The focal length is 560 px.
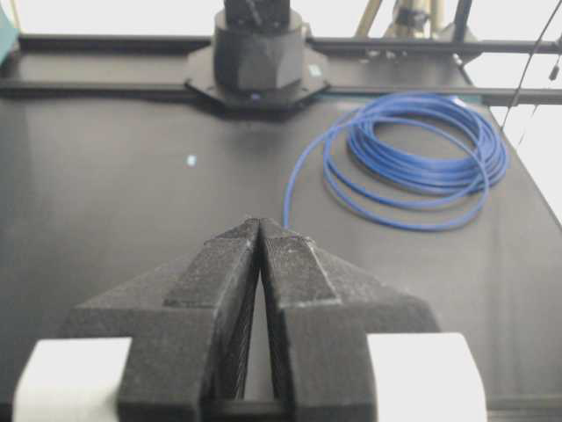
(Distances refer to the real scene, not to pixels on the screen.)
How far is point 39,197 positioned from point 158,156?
126 millimetres

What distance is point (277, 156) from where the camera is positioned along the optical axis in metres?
0.594

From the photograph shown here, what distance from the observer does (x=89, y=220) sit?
49.5 cm

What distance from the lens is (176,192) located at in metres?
0.533

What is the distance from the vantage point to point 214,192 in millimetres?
532

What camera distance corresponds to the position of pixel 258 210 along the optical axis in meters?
0.508

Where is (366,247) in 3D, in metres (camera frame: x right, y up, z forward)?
(0.081, -0.034, 0.474)

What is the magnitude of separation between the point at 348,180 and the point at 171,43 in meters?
0.401

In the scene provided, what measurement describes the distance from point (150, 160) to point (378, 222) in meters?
0.245

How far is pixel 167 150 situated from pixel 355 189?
0.207 metres

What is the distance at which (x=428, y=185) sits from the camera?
543 mm

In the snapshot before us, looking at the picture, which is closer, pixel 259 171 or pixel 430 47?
pixel 259 171

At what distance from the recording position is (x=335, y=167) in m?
0.571

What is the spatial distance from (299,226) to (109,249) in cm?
16.3

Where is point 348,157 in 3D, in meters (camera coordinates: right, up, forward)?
(0.081, 0.052, 0.587)

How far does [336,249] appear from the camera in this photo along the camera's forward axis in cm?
47.0

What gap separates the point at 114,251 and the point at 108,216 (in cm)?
5.1

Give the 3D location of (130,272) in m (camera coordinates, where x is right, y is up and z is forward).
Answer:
(-0.110, -0.051, 0.439)

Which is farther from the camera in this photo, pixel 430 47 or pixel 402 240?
pixel 430 47

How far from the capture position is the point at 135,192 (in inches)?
20.91
